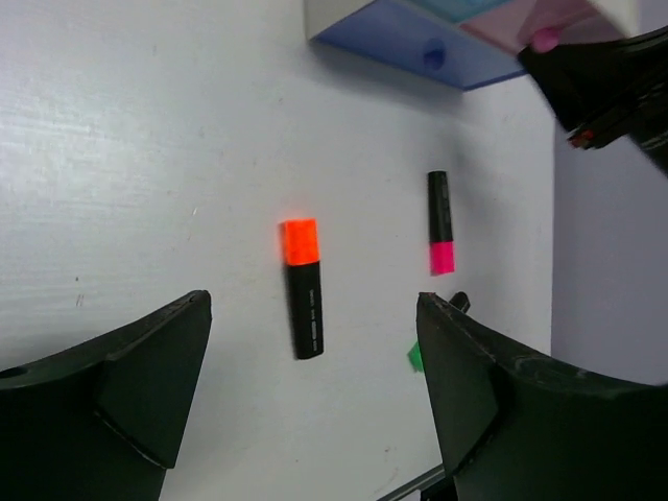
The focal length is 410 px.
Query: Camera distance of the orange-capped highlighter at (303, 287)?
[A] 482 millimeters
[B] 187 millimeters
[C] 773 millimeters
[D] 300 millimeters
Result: D
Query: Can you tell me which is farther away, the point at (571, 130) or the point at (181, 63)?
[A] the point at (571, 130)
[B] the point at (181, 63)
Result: A
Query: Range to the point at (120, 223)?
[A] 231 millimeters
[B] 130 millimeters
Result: A
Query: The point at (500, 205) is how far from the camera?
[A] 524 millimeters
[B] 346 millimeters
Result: A
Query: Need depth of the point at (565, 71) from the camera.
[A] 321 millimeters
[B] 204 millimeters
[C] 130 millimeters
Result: A
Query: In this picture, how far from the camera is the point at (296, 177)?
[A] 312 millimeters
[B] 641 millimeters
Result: A
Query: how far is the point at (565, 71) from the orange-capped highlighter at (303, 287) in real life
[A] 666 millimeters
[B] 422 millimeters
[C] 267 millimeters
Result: C
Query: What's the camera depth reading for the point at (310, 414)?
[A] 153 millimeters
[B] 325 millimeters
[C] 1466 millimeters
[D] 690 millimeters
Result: B
